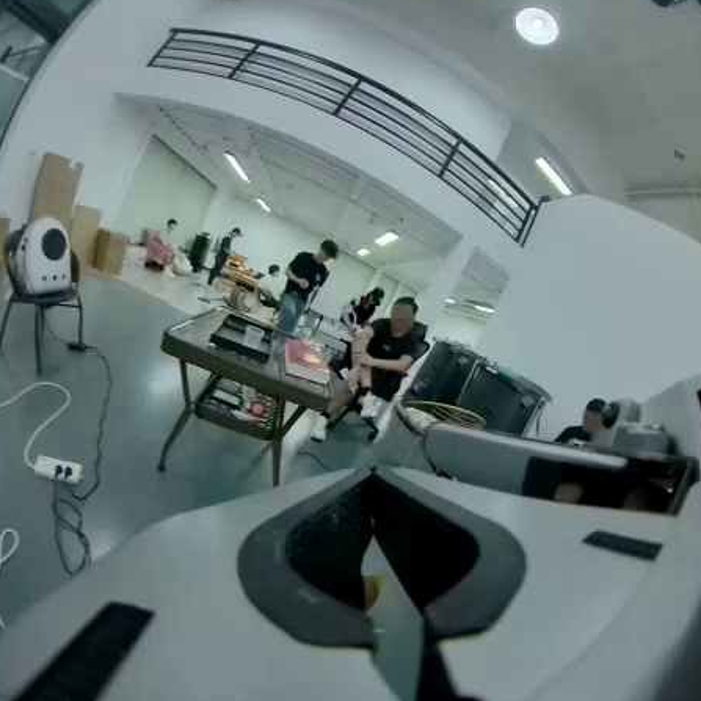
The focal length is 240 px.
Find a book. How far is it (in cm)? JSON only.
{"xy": [303, 359], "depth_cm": 91.0}
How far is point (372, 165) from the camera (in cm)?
229.8
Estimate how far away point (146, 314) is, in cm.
204.8
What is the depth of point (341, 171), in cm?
286.9
